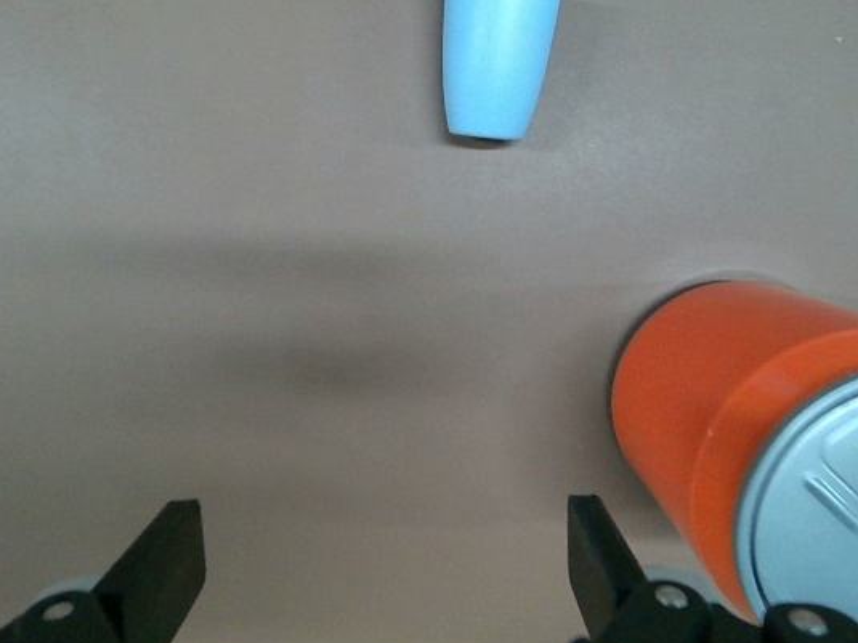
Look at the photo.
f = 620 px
camera-to-lid at (837,504) distance (m) = 0.283
the lid at (837,504) lateral offset from jaws (m; count right as positive) = 0.201
tool-frame planar fingertip move to the cup at (499,2) (m; positive means right and up) = [0.057, 0.204]
forward gap from the fingertips along the gripper's pointing direction to the cup at (499,2) (m) = 0.239
